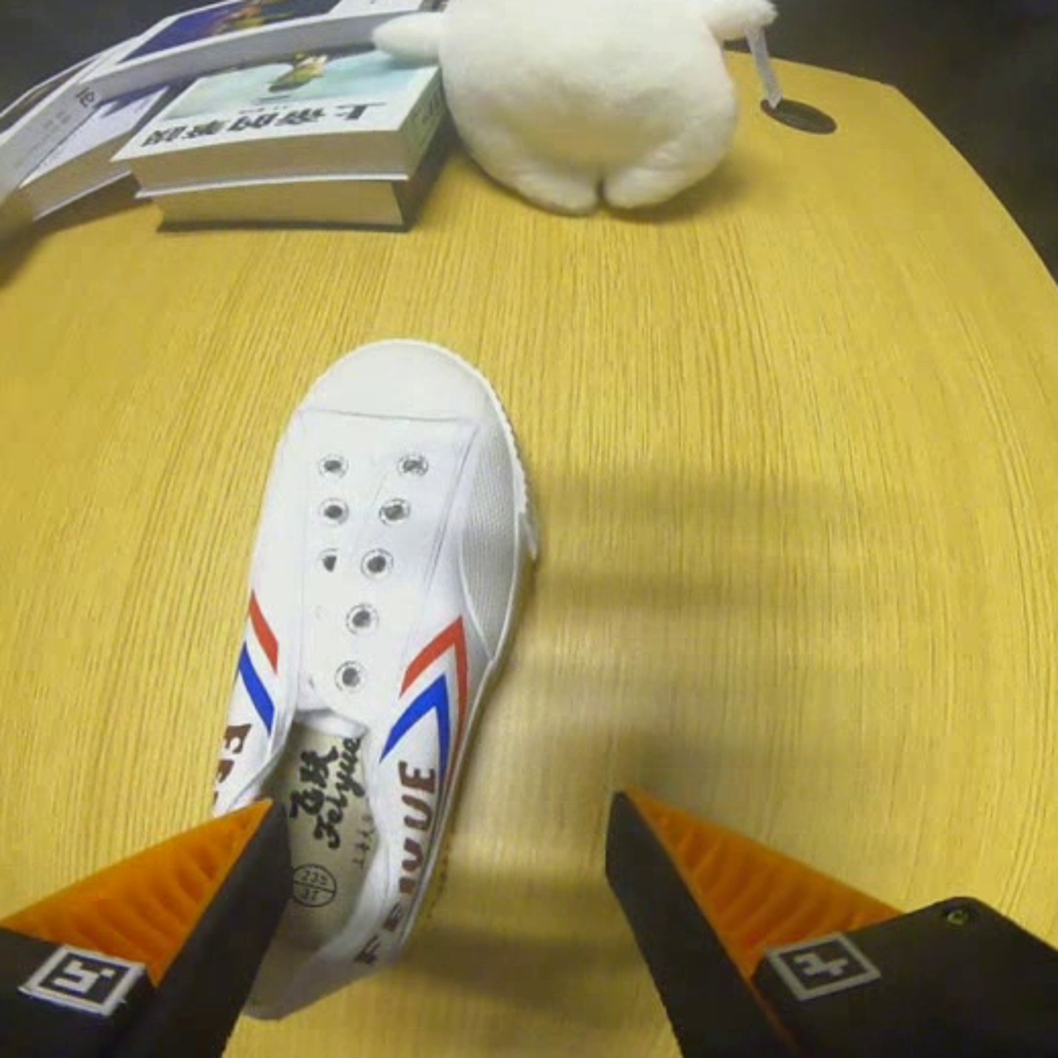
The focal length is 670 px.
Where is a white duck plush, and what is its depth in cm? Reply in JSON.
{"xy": [610, 123], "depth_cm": 23.1}
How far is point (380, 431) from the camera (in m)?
0.206
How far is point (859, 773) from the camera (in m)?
0.189
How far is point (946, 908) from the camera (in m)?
0.067
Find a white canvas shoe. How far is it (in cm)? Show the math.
Position in the image: (392, 551)
Edge pixels: (240, 654), (476, 713)
Apparent size = sqrt((476 - 240)^2 + (713 - 654)^2) = 243 px
Physical size ≈ 6.7 cm
Depth = focal length * physical size / apparent size = 670 * 6.7 / 243 = 18.5 cm
